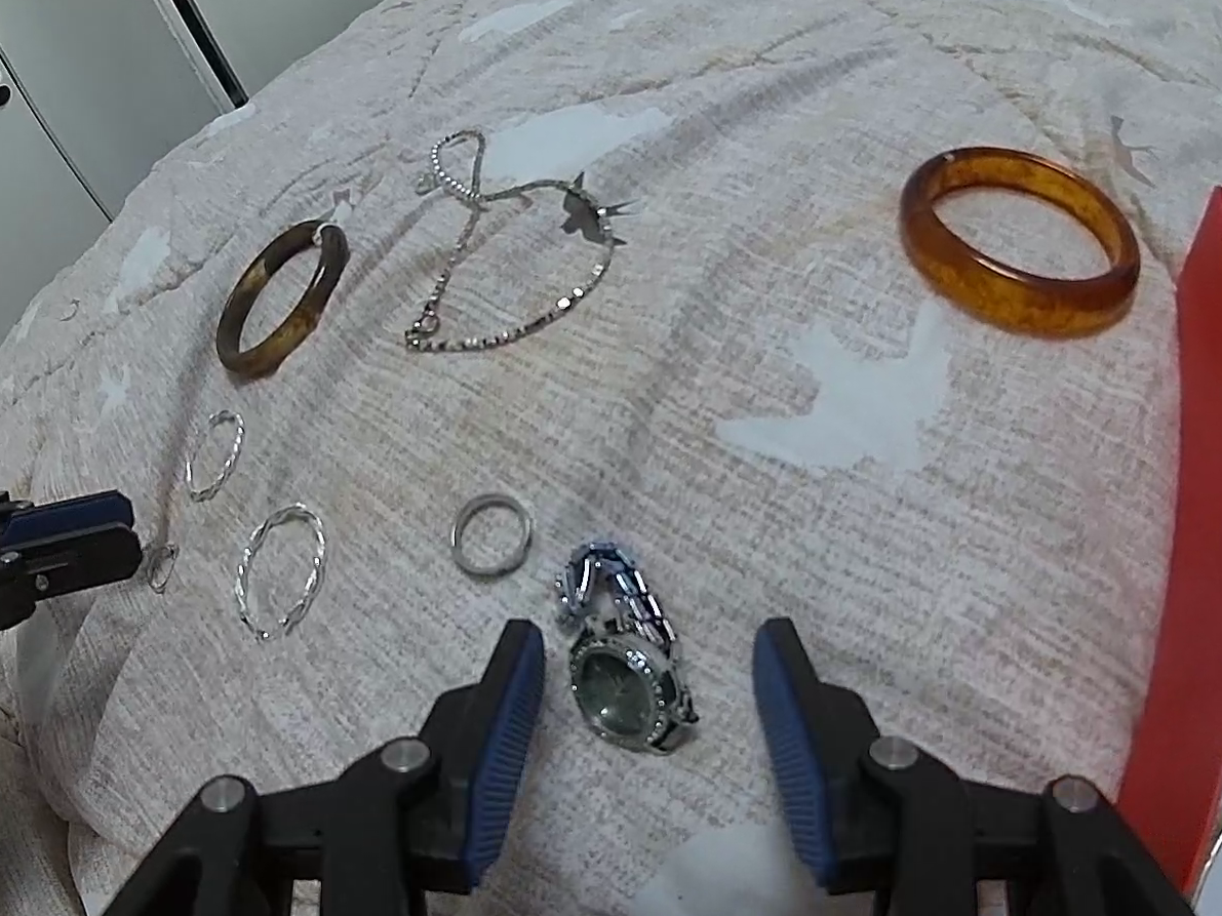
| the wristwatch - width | 0.8in |
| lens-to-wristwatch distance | 4.5in |
